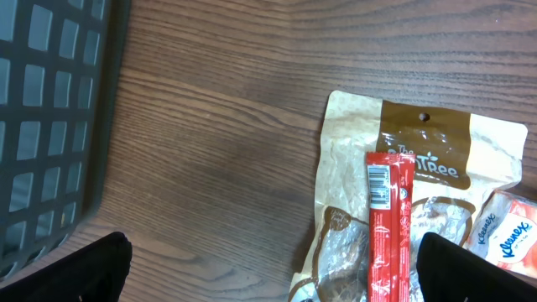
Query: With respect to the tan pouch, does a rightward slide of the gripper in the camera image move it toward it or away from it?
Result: toward it
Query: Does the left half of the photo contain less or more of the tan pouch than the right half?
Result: less
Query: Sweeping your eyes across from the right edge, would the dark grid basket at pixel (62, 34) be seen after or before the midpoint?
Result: after
